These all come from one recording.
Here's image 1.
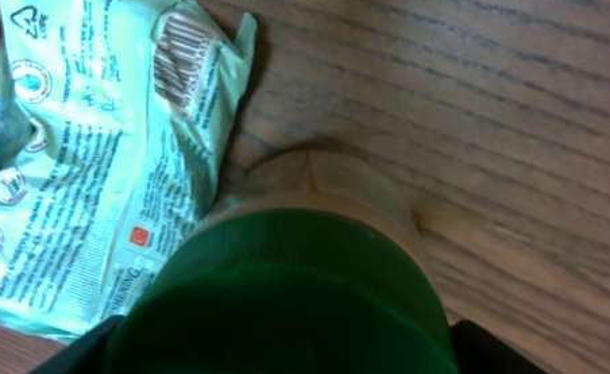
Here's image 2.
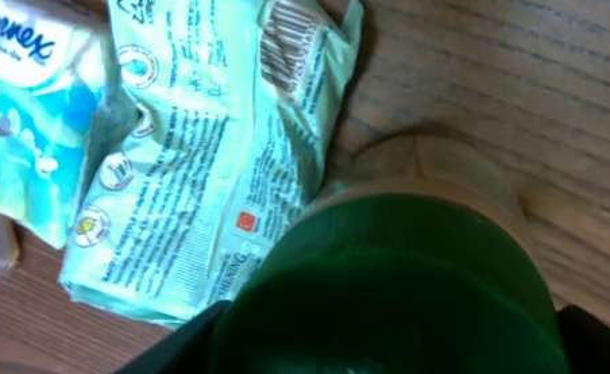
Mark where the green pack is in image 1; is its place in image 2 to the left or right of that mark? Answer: right
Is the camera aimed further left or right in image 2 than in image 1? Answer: left
